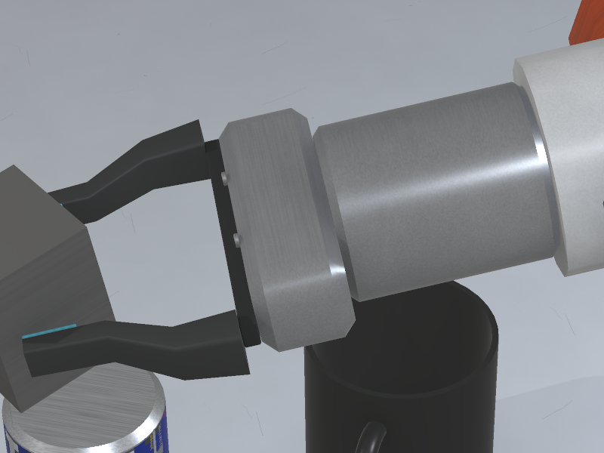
Input: Of the two, the surface at (x=460, y=280) and the surface at (x=124, y=161), which one is farther back?
[A] the surface at (x=124, y=161) [B] the surface at (x=460, y=280)
Output: [B]
Input: What distance separates the surface at (x=71, y=389) from the camera?
[A] 107.5cm [B] 212.6cm
Output: [A]
Input: Work out how far the surface at (x=72, y=155) is from the camera's viewpoint.
[A] 77.3cm [B] 42.8cm [C] 139.6cm [D] 23.7cm
Output: [C]
